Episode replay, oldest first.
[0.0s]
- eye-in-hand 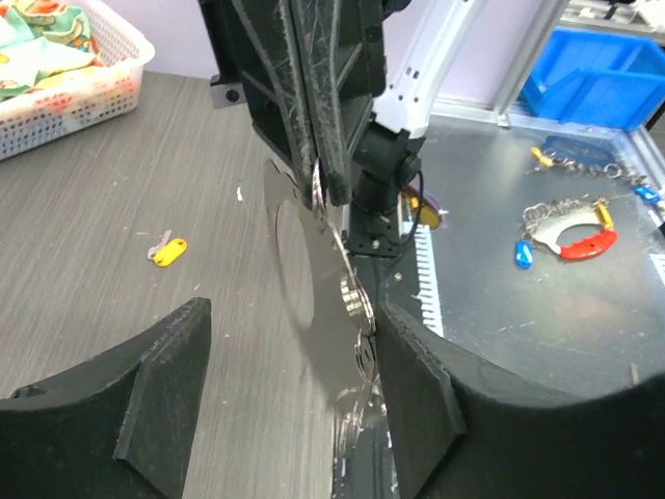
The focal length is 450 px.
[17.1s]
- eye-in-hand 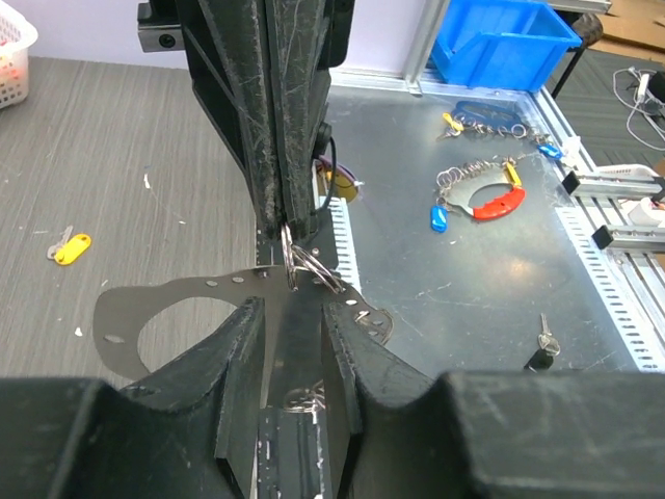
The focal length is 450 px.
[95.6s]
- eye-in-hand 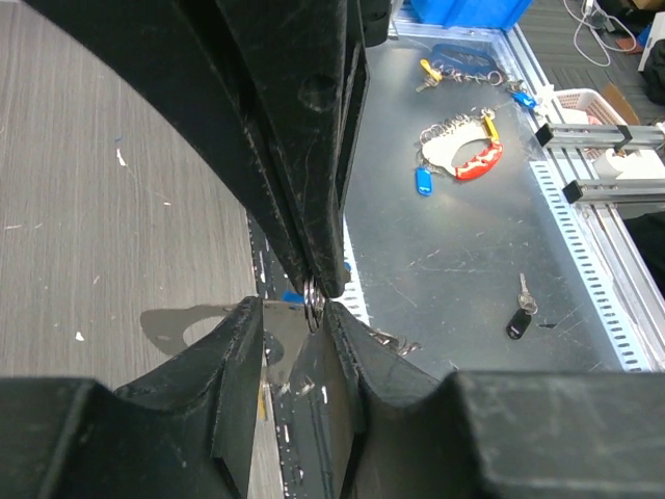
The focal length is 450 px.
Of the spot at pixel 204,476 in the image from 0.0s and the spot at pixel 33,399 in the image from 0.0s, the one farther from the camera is the spot at pixel 204,476 in the image from 0.0s.
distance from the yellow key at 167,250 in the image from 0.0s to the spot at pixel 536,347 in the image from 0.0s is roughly 48cm
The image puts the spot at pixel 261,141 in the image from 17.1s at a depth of 12cm.
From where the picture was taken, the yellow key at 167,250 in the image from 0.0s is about 56cm away.
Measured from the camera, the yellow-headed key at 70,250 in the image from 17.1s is 51cm away.
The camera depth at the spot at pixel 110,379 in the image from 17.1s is 44cm.
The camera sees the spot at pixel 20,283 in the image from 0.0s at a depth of 50cm.
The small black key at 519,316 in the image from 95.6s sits 60cm from the camera.
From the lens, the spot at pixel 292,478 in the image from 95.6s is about 44cm away.
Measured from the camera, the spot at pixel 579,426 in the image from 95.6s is 3cm away.
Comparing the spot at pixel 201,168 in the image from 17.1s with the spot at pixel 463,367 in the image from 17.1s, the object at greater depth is the spot at pixel 201,168 in the image from 17.1s.
